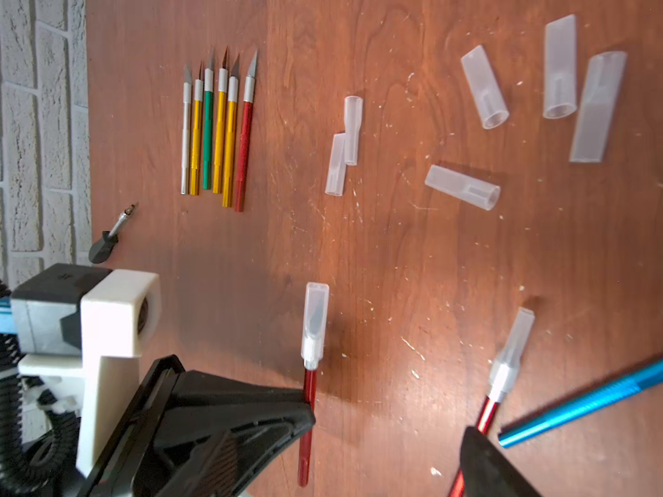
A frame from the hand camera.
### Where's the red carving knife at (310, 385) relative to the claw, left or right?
Left

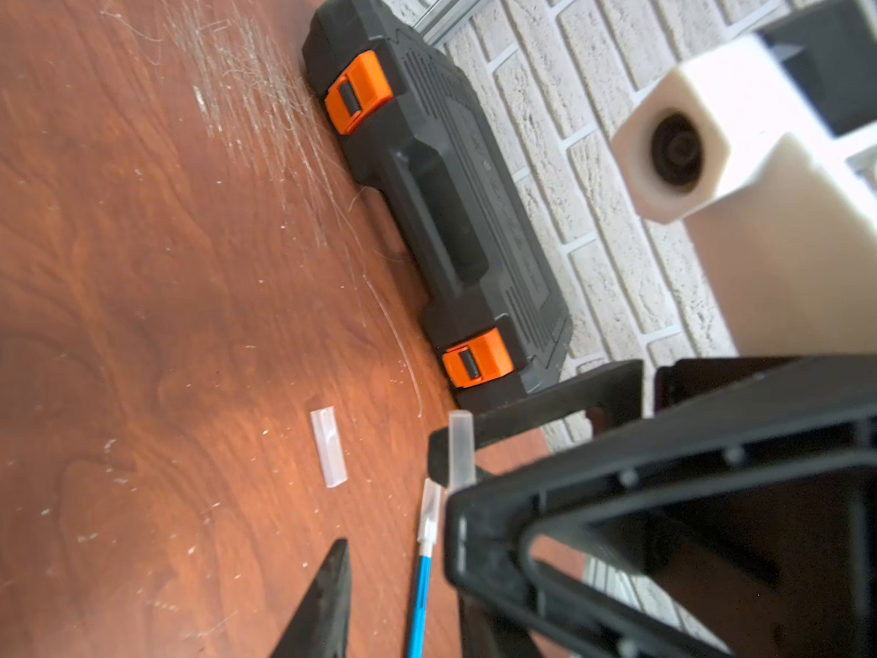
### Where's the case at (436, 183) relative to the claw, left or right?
Right

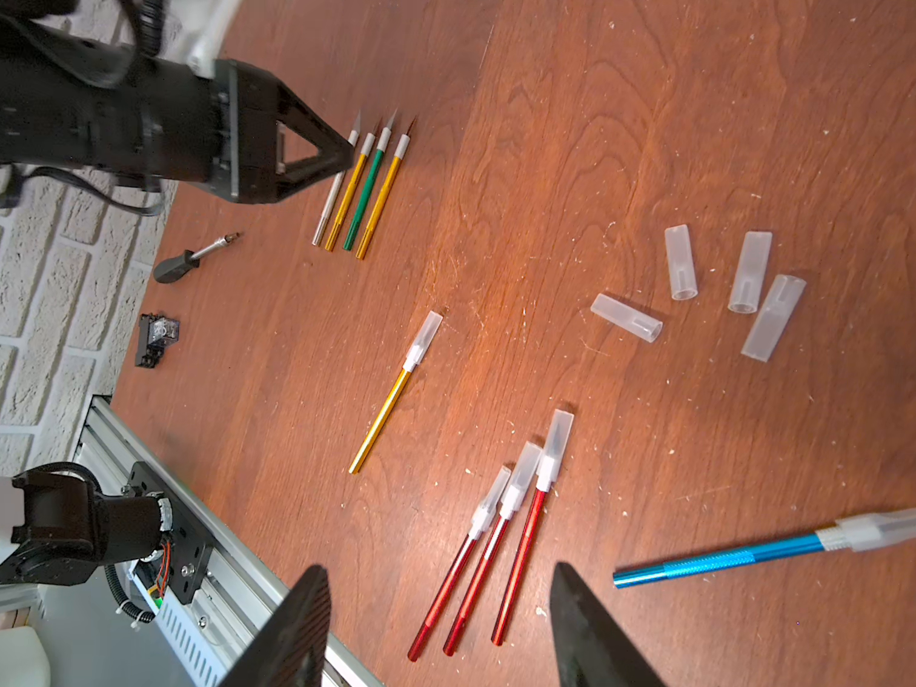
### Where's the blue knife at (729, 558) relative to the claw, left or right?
Right

